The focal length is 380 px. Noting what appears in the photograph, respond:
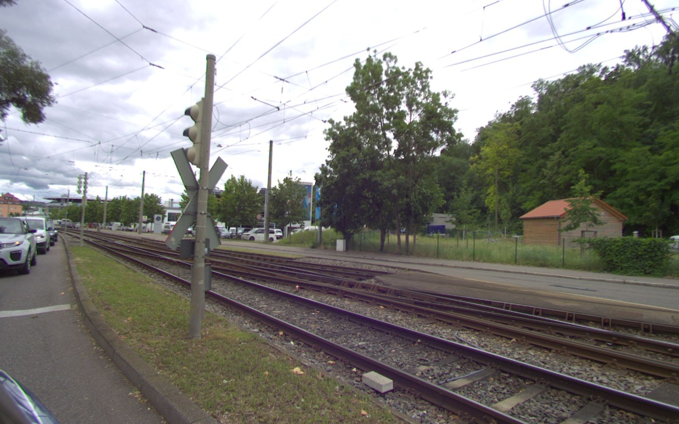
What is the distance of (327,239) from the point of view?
4189cm

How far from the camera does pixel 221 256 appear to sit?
20123 millimetres

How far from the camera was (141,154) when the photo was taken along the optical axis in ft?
102

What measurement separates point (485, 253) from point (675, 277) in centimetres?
954

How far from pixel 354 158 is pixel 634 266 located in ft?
51.3

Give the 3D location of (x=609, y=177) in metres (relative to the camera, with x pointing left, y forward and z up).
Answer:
(-35.72, 51.27, 4.37)

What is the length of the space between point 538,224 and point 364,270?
27608 mm

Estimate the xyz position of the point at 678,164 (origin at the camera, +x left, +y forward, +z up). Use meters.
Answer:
(-36.22, 41.63, 4.93)

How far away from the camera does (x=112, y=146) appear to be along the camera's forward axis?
96.5ft

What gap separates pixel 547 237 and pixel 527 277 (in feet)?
75.2

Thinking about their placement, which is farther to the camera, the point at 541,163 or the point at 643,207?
the point at 541,163

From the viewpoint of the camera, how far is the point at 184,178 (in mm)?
4617

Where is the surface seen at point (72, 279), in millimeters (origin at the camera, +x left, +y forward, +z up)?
(6283, 8739, -1552)

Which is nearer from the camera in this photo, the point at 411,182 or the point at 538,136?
the point at 411,182

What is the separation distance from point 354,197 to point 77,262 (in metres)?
19.6

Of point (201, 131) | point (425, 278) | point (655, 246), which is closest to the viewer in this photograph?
point (201, 131)

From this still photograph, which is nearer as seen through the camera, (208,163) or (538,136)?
(208,163)

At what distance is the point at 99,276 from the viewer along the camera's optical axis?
9.12 meters

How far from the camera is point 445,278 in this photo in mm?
12719

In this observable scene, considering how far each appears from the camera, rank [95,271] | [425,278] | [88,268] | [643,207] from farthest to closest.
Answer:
[643,207] > [425,278] > [88,268] > [95,271]

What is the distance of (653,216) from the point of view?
42.2m

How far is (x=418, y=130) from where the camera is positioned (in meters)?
26.1

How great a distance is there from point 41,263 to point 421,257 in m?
21.1
